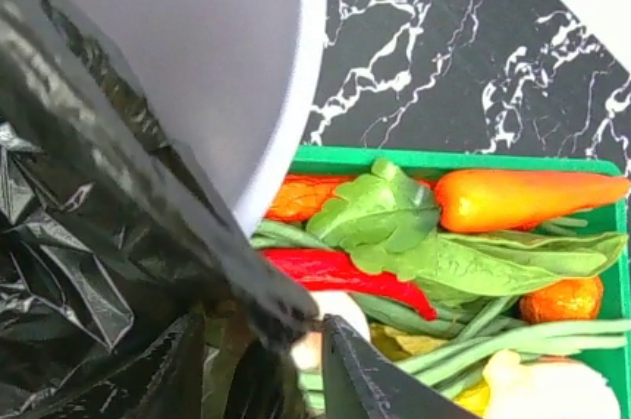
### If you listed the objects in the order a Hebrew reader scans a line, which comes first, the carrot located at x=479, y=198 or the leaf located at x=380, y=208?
The carrot

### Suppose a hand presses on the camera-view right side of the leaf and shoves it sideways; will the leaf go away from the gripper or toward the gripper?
Toward the gripper

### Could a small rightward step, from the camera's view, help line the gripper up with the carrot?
Yes

